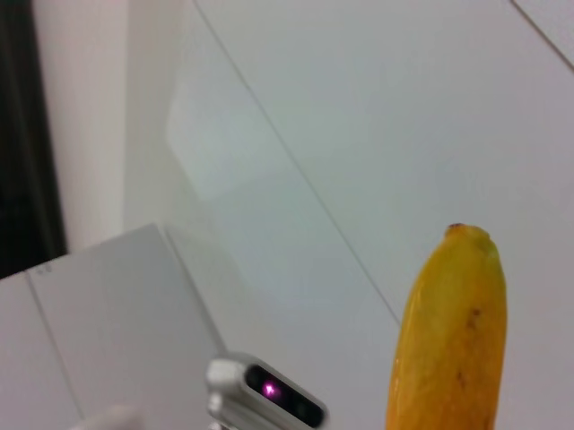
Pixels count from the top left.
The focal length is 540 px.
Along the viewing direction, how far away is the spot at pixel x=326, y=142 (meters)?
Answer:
Approximately 0.689 m.
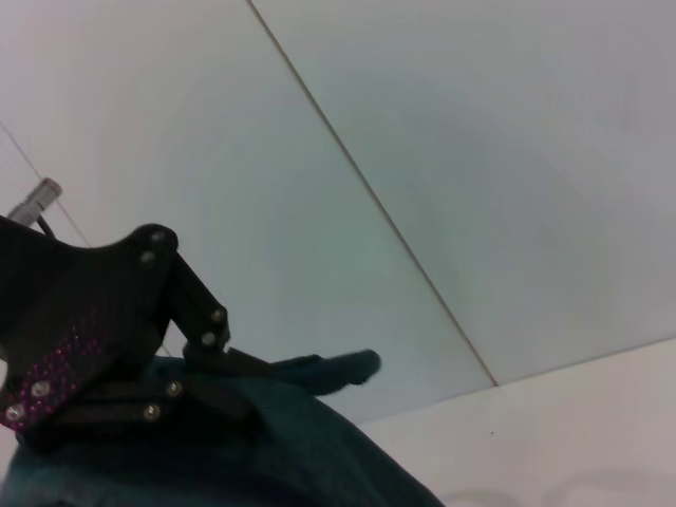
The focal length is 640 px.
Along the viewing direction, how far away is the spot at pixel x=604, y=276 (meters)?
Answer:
Approximately 0.456 m.
